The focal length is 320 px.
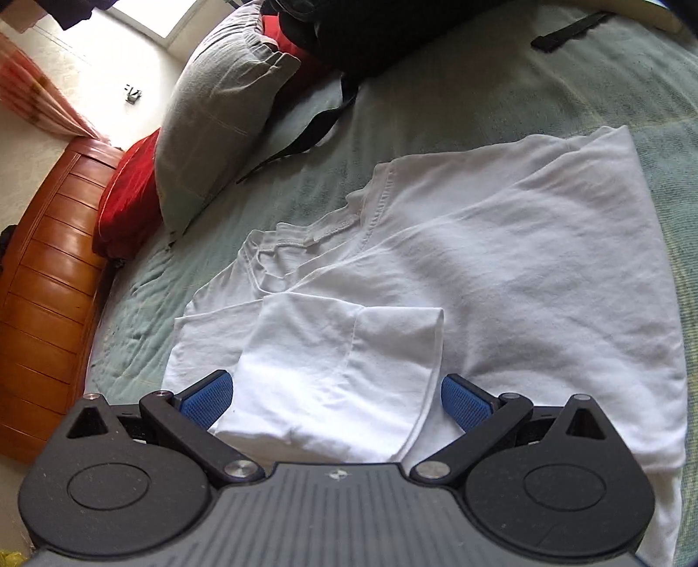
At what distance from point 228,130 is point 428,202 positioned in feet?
1.303

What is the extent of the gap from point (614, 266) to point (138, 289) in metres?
0.827

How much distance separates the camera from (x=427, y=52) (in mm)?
281

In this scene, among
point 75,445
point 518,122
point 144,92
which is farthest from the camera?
point 144,92

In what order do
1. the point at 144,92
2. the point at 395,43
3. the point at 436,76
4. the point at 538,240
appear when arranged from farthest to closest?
the point at 144,92 → the point at 395,43 → the point at 436,76 → the point at 538,240

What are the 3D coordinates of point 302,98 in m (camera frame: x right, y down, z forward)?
(-0.056, -0.325, 0.452)

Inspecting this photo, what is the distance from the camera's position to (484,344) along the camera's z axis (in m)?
0.136

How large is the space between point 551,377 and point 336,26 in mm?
348

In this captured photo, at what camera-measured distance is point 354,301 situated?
20.3 centimetres

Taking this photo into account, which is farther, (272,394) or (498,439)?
(272,394)

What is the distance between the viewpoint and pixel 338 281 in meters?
0.219

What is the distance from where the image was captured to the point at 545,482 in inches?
1.83

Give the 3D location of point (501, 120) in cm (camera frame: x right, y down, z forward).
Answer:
(11.6, -12.6, 18.2)

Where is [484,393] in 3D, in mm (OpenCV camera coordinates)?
(51, 33, 103)

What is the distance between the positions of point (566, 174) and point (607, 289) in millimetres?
71

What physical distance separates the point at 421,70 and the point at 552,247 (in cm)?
26.3

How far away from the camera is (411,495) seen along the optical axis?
0.166 ft

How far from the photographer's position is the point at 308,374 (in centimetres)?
19.0

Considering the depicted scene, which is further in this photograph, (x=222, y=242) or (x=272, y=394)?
(x=222, y=242)

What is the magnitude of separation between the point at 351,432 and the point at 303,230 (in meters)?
0.192

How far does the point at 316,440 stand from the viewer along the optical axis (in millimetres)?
144

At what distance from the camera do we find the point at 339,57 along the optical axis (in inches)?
11.87

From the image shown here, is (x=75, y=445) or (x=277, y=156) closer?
(x=75, y=445)
